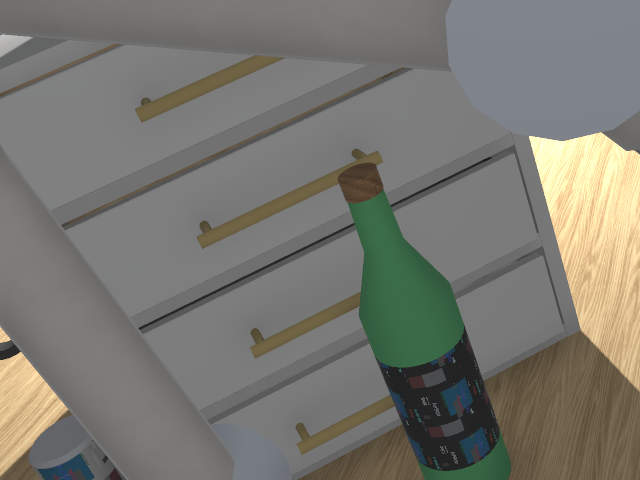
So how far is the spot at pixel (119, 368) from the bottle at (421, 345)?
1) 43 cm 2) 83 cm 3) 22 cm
3) 22 cm
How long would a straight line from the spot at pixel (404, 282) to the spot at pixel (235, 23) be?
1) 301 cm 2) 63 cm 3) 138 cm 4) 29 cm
4) 29 cm
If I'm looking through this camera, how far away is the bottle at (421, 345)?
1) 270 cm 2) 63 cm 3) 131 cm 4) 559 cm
2) 63 cm
